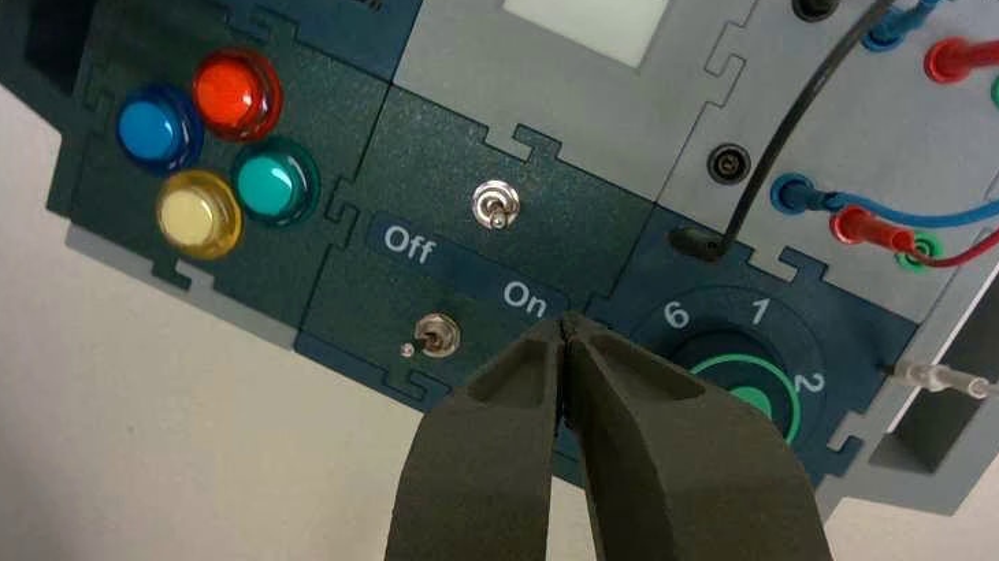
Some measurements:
Q1. Looking from the camera, where would a wedge on the top switch stop it from drifting sideways into the knob dial, left or right?
A1. right

Q2. Which way would you flick the knob dial, left or right from the camera's view, to widen its gap to the top switch?
A2. right

